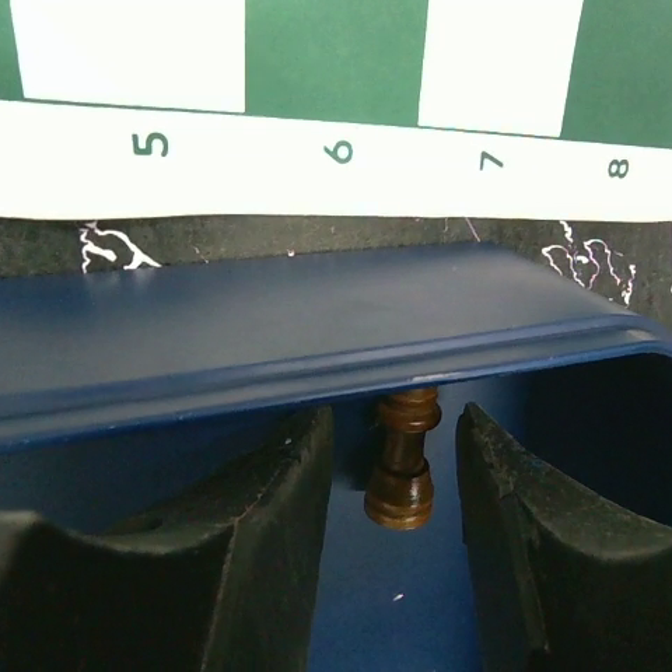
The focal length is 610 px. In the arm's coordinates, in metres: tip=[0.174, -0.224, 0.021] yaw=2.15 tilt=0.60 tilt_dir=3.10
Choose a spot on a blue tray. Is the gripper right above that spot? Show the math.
Blue tray: at (25, 392)
Going straight down, the gripper lands at: (391, 413)
Error right in the picture ≈ -0.065 m
Error up in the picture ≈ 0.039 m
Picture right, in the arm's axes = (cos(yaw), sin(yaw)) = (cos(2.15), sin(2.15)) = (-0.547, 0.837)
Picture up, in the arm's axes = (-sin(yaw), cos(yaw)) = (-0.837, -0.547)
Move = error right × picture right + error up × picture up = -0.065 × (-0.547, 0.837) + 0.039 × (-0.837, -0.547) = (0.003, -0.076) m
New position = tip + move = (0.174, -0.224) + (0.003, -0.076) = (0.177, -0.300) m
Distance to move = √(0.003² + (-0.076)²) = 0.076 m
Lined up (within 0.02 m)? 0.076 ≥ 0.02, so no
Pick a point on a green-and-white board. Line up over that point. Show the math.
Green-and-white board: at (13, 108)
Going straight down, the gripper lands at: (391, 413)
Error right in the picture ≈ -0.067 m
Error up in the picture ≈ 0.070 m
Picture right, in the arm's axes = (cos(yaw), sin(yaw)) = (cos(2.15), sin(2.15)) = (-0.547, 0.837)
Picture up, in the arm's axes = (-sin(yaw), cos(yaw)) = (-0.837, -0.547)
Move = error right × picture right + error up × picture up = -0.067 × (-0.547, 0.837) + 0.070 × (-0.837, -0.547) = (-0.022, -0.094) m
New position = tip + move = (0.174, -0.224) + (-0.022, -0.094) = (0.152, -0.318) m
Distance to move = √((-0.022)² + (-0.094)²) = 0.097 m
Lined up already (within 0.02 m)? 0.097 ≥ 0.02, so no
